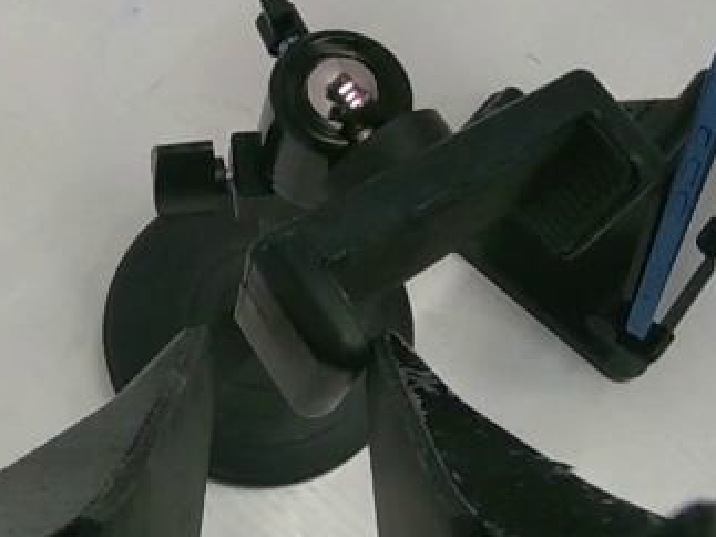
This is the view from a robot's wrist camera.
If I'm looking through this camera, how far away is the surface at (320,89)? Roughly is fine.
16 cm.
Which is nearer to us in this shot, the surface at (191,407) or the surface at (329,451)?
The surface at (191,407).
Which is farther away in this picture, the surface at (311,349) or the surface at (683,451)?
The surface at (683,451).
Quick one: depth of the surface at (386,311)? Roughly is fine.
32 cm.
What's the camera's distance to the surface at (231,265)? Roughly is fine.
31 cm.
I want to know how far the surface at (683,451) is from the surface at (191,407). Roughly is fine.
27 cm.
